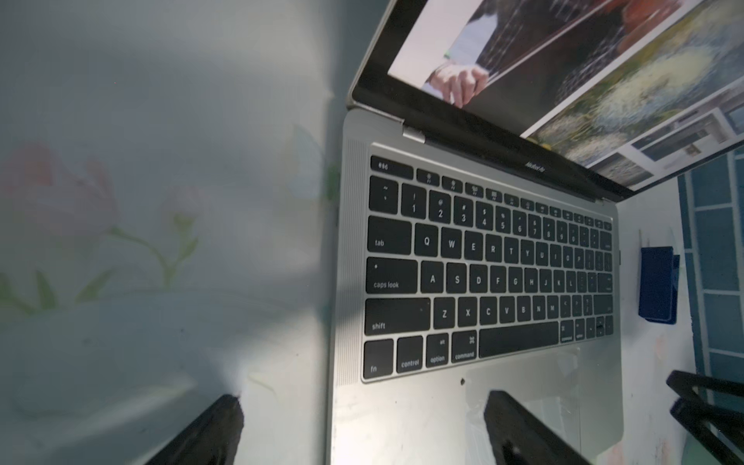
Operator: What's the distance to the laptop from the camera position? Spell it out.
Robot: fourteen centimetres
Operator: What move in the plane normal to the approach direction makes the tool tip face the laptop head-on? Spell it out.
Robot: eight centimetres to the right / eight centimetres up
